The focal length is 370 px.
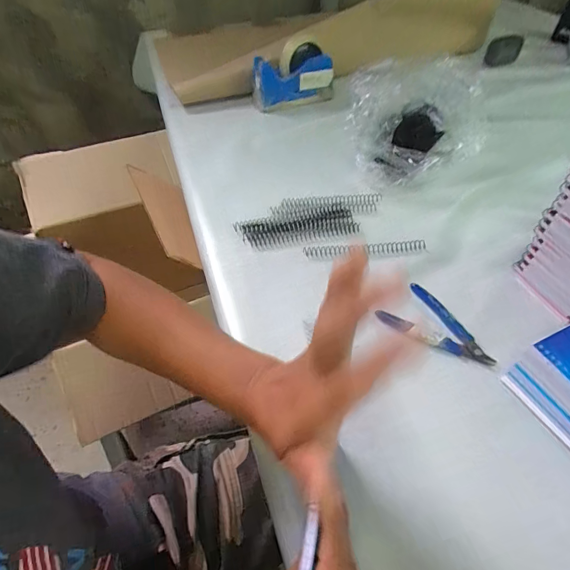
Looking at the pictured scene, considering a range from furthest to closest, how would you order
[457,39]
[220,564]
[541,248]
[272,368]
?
[457,39] > [541,248] > [220,564] > [272,368]

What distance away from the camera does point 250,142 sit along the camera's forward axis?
72.6cm

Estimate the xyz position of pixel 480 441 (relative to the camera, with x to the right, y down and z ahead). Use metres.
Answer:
(0.182, 0.145, 0.345)

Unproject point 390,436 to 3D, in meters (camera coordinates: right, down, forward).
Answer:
(0.096, 0.138, 0.337)

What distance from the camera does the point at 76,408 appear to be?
521 millimetres

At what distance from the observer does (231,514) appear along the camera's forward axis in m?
0.409

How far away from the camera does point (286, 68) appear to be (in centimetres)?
72.1

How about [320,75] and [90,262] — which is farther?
[320,75]

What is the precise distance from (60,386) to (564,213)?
0.657 metres

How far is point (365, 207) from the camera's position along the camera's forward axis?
54.8 centimetres

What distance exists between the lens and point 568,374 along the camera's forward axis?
0.325 meters

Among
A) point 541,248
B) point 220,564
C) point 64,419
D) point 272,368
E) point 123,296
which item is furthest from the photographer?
point 64,419

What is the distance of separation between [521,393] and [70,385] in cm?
55.7

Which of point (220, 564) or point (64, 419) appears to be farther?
point (64, 419)

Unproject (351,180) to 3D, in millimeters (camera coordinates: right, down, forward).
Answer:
(110, -172, 610)

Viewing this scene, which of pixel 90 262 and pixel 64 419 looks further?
pixel 64 419

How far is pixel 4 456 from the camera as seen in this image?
213 millimetres

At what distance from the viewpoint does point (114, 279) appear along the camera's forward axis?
0.316 metres

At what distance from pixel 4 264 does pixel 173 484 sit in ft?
0.993

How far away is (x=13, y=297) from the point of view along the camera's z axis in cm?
23.9

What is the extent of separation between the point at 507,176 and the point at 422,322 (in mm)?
337

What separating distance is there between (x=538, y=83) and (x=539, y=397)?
82.0 cm

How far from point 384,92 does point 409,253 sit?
0.827 feet
